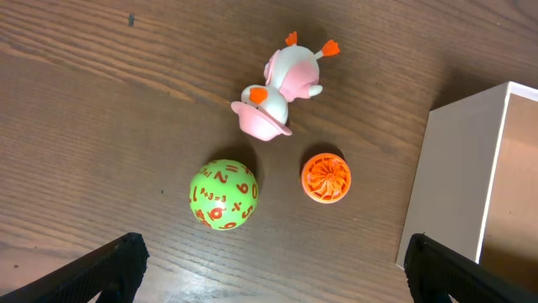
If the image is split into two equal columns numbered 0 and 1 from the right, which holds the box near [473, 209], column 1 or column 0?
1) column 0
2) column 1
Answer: 1
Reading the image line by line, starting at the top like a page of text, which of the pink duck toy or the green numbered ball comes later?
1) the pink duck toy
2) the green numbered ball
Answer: 2
